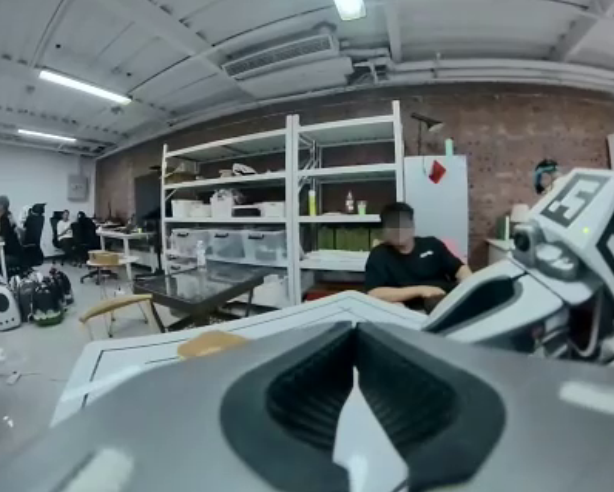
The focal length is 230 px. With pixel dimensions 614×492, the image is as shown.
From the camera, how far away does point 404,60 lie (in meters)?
2.088

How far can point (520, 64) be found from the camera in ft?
4.156

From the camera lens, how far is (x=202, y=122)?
3.464 meters

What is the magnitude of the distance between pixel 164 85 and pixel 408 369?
4.191m

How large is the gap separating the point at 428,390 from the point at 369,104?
9.631 ft

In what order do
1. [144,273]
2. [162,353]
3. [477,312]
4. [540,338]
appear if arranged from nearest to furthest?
[540,338] < [477,312] < [162,353] < [144,273]

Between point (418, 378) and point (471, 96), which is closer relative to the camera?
point (418, 378)

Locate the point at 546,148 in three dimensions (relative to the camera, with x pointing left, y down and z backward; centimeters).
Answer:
(-258.3, -98.0, -157.4)

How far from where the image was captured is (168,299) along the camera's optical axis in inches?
48.46

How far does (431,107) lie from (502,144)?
2.985 feet

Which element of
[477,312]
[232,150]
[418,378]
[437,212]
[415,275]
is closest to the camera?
[418,378]

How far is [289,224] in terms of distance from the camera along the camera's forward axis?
221.0 centimetres

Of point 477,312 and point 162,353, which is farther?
point 162,353

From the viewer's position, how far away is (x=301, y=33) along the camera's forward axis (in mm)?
1827

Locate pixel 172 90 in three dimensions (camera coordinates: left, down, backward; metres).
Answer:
(2.161, -2.254, -2.915)

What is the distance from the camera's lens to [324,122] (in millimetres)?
2609

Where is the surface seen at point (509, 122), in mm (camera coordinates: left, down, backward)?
(-2184, -1299, -1713)

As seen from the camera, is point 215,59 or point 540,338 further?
point 215,59

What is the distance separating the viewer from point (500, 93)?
1.681 metres

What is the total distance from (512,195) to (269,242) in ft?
8.619

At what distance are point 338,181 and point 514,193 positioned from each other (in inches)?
78.77

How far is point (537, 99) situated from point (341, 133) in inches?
92.54

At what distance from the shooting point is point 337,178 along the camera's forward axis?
2.422 m
